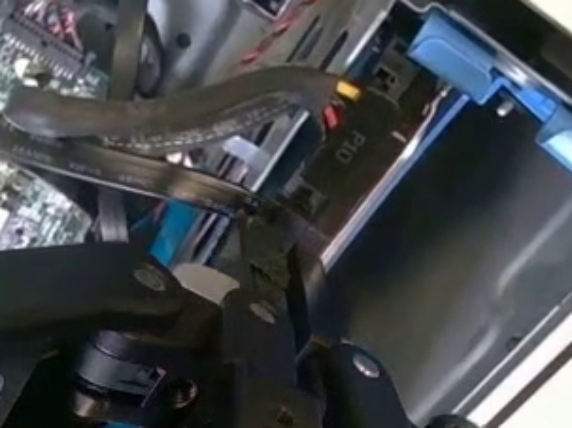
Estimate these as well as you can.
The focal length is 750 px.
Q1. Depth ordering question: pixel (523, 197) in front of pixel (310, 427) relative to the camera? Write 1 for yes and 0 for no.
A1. 0

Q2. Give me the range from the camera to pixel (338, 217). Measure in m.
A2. Around 0.165 m.

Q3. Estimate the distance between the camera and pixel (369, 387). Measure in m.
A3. Around 0.114 m.

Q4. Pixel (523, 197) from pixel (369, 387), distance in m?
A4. Around 0.118 m.

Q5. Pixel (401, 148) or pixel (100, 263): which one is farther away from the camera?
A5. Pixel (401, 148).

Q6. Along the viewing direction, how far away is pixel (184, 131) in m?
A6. Around 0.139 m.

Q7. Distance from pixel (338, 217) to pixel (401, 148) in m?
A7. Around 0.020 m.

